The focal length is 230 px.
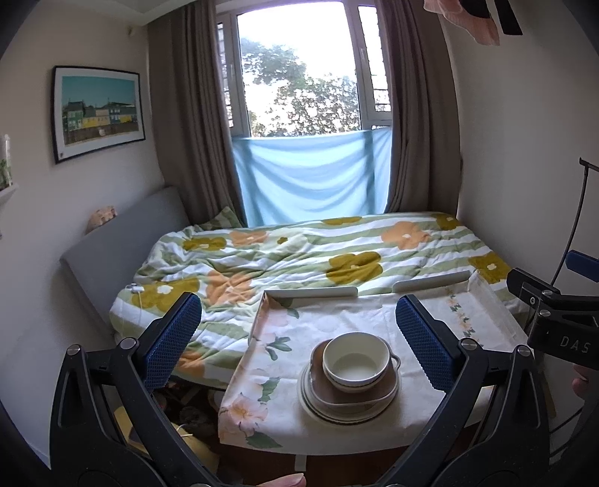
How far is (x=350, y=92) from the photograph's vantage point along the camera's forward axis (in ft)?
4.817

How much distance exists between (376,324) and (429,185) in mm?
1410

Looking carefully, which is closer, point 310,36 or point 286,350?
point 286,350

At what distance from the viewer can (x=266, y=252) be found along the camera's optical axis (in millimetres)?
1232

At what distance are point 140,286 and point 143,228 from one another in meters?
0.452

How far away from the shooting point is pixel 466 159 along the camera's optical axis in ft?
4.104

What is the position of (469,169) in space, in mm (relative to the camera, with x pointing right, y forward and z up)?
(1174, 1238, 423)

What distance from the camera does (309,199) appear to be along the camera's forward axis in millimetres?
1773

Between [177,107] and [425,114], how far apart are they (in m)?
1.754

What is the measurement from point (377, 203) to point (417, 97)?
878mm

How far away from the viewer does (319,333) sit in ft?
1.708

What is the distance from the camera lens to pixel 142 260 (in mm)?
1030

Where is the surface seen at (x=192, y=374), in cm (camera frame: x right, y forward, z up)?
(-38.7, 63.8, -51.7)

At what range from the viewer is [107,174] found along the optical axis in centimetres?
92.2

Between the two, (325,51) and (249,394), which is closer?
(249,394)

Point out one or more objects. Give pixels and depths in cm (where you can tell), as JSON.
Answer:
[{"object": "grey headboard", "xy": [124, 239], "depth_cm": 94.0}, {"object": "floral cloth", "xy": [337, 322], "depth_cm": 54.5}, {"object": "flowered quilt", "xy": [300, 258], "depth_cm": 118.6}, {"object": "white bowl", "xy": [356, 362], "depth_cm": 37.7}, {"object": "curtained window", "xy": [300, 75]}, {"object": "brown dish", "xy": [361, 397], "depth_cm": 29.4}]

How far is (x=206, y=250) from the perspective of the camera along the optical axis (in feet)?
3.847

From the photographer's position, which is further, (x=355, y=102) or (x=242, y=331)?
(x=355, y=102)
